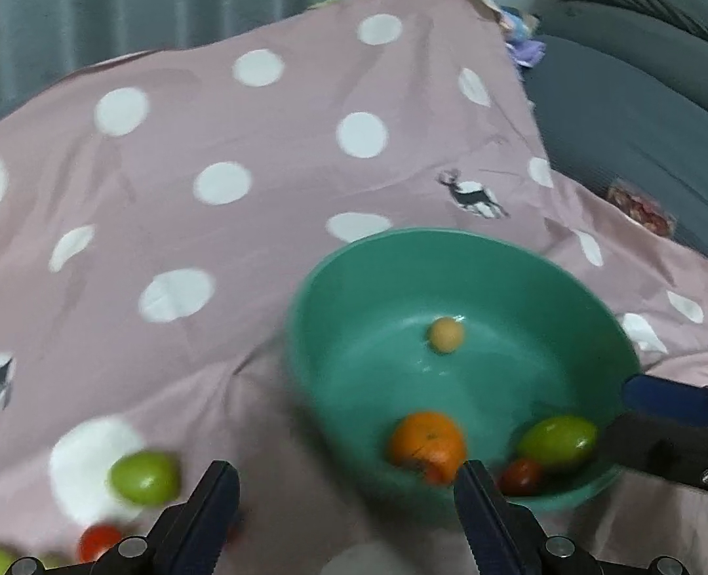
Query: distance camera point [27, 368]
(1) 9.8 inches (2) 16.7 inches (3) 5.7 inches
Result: 1
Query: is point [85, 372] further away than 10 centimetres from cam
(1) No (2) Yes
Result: 2
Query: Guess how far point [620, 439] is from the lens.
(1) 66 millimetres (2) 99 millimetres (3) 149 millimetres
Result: 2
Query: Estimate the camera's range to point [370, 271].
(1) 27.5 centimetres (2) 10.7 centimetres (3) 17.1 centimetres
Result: 1
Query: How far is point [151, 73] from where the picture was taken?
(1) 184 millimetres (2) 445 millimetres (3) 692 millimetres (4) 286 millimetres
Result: 2
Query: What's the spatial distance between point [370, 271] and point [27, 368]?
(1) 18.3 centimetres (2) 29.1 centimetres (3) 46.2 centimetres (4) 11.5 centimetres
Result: 2
